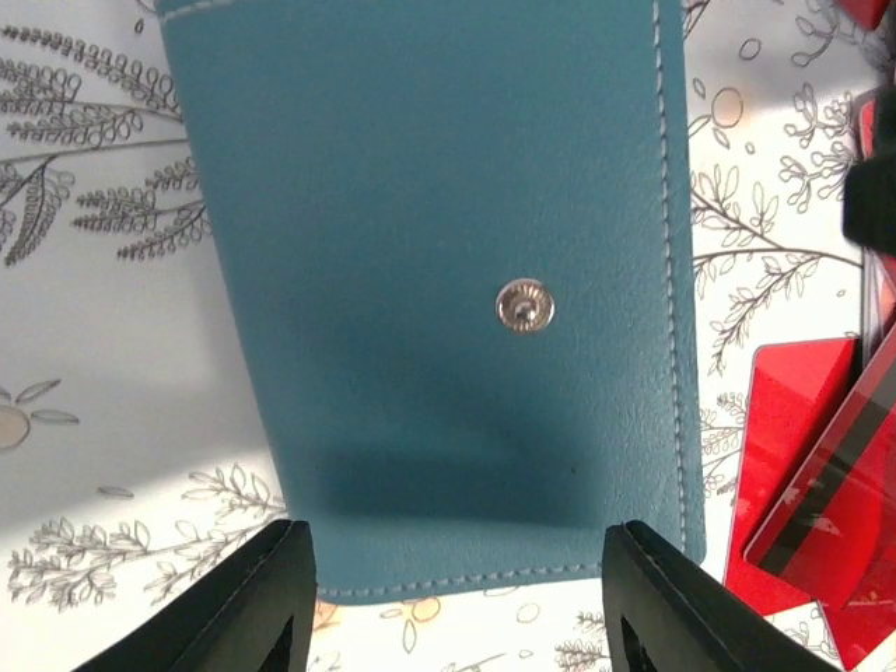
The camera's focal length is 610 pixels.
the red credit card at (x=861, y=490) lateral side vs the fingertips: Right.
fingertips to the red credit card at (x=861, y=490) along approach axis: 74 millimetres.
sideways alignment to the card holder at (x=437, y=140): Left 4 millimetres.
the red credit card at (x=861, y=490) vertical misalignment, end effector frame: Down 48 millimetres.
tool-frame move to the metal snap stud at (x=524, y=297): Right 9 millimetres / up 37 millimetres / forward 15 millimetres.
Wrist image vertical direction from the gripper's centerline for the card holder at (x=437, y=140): Up.
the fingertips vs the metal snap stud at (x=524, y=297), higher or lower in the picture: Lower.
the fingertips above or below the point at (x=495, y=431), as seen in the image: Below.
